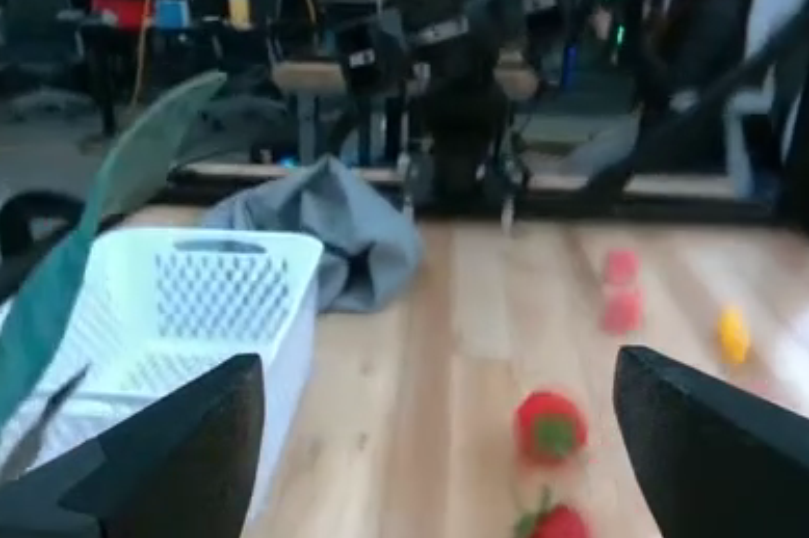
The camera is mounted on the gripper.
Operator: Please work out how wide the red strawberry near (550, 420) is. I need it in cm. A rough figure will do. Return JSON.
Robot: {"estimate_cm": 4}
